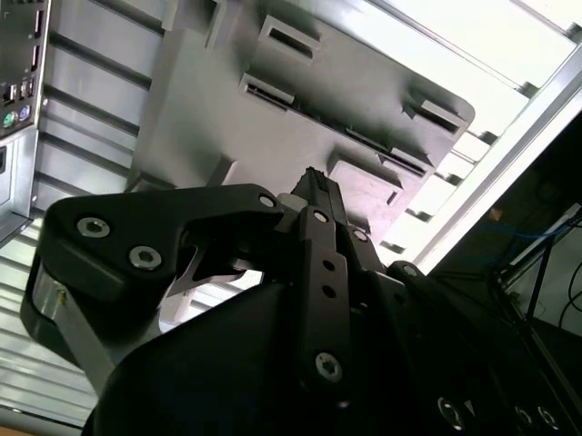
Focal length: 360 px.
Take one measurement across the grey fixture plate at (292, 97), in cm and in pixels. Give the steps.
Actual span ≈ 21.9 cm
Opposite edges: (155, 73), (447, 152)
Span in the image = sqrt((447 - 155)^2 + (152 - 73)^2) = 302 px
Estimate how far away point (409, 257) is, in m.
0.331
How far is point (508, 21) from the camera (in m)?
0.226
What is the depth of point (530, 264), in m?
1.159
